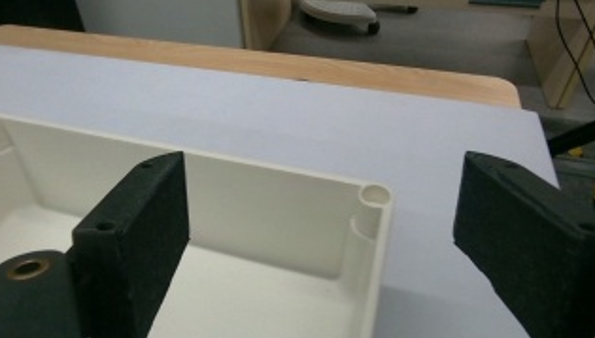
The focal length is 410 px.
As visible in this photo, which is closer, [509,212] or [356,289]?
[509,212]

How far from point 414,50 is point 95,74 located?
1.568 metres

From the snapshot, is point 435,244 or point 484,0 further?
point 484,0

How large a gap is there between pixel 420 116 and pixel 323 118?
0.313 feet

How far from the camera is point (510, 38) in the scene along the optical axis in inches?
73.10

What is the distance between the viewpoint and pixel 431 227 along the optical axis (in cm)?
30.7

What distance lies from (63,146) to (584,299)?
11.88 inches

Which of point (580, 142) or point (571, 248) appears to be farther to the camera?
point (580, 142)

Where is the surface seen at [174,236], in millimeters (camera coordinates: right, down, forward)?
(-27, 15, 90)

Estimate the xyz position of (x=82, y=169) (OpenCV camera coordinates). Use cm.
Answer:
(-15.3, 0.0, 28.8)

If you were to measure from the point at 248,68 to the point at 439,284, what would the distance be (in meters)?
0.360

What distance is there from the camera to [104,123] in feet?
1.350

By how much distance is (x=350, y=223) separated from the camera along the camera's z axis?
24.2cm

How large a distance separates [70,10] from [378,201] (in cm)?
160.9

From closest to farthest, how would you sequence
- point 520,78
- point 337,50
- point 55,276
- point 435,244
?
1. point 55,276
2. point 435,244
3. point 520,78
4. point 337,50

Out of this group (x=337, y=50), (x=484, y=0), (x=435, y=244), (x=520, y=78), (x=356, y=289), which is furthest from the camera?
(x=337, y=50)

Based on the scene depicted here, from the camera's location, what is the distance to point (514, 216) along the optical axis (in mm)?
81

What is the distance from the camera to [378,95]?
1.443 ft

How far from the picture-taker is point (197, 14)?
1554mm

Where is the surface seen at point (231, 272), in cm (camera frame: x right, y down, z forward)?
(-4.5, 7.0, 27.9)

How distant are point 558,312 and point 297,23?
6.904 ft

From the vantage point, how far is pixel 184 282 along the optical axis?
0.275m

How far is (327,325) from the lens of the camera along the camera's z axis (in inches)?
9.86
